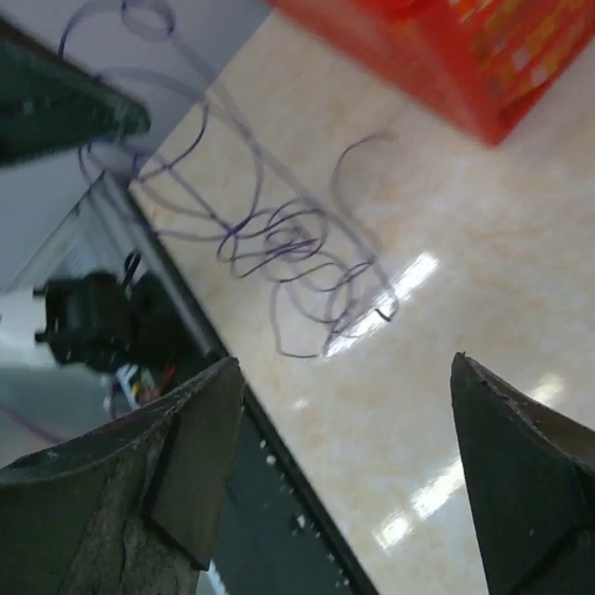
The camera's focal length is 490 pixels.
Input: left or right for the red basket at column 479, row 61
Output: right
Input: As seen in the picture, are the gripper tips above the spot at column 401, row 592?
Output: yes
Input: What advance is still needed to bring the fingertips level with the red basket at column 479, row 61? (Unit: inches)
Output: roughly 9.9 inches
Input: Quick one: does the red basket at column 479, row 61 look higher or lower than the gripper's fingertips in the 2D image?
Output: higher
